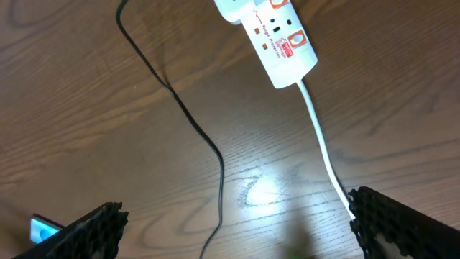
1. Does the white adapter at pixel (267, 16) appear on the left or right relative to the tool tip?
Right, as far as I can tell.
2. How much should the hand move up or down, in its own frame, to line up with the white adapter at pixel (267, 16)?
You need 7.7 cm up.
